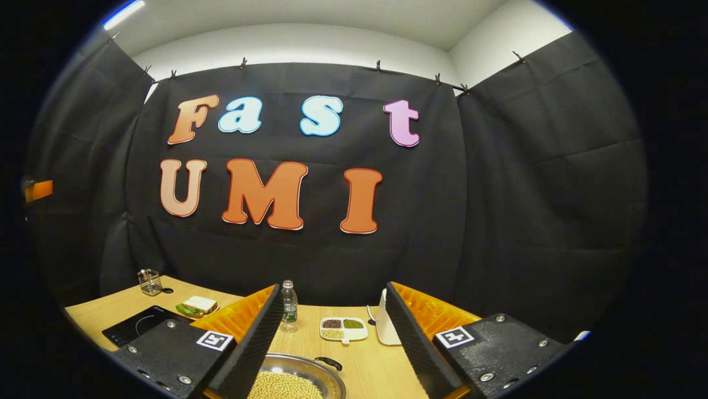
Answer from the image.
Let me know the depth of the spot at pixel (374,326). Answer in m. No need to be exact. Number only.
0.61

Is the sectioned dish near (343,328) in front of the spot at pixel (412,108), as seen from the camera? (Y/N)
Y

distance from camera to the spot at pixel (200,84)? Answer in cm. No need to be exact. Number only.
79

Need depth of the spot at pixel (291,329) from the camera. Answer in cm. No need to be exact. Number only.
53

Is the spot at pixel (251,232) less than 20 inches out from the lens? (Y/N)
N

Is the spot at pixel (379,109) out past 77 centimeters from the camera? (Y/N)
Y

